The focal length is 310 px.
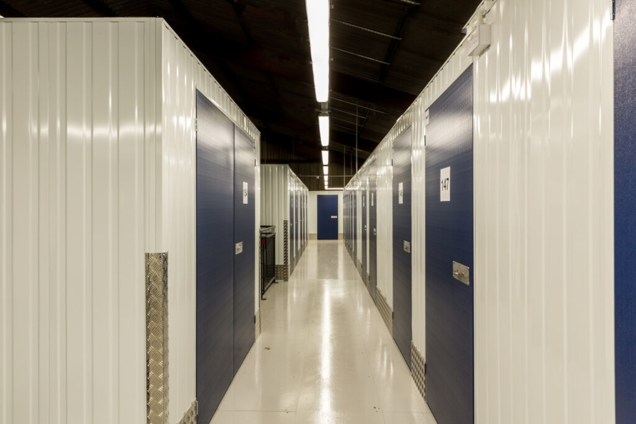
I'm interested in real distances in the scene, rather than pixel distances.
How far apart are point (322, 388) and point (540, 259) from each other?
7.94ft

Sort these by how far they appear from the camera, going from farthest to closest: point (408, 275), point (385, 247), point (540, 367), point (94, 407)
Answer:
point (385, 247), point (408, 275), point (94, 407), point (540, 367)

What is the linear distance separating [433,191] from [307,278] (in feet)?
19.0

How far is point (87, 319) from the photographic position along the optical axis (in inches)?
67.9

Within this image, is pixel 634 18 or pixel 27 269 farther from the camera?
pixel 27 269

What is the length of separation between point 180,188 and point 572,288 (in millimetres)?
1983

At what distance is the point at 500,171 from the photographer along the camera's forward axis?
5.19 feet

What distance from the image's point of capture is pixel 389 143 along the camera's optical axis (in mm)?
4449

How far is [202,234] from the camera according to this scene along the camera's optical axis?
229 centimetres

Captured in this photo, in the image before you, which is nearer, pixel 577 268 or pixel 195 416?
pixel 577 268

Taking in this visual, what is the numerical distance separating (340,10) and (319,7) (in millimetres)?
2689

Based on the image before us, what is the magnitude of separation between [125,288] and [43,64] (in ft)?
4.35

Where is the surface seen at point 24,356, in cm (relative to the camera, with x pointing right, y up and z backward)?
(-162, -80, -174)

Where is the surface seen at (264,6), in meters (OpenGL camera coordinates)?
(-0.75, 2.88, -4.42)

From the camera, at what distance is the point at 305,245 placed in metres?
14.3

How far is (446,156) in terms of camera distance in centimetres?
229

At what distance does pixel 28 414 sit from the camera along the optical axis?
1.74 m

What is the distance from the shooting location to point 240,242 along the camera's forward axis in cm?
324

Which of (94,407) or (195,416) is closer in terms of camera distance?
(94,407)

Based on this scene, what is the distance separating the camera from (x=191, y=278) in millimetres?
2107

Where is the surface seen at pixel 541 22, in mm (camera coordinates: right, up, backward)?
(910, 769, -1279)

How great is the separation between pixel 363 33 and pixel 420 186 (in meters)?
3.02

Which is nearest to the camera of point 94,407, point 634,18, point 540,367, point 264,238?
point 634,18
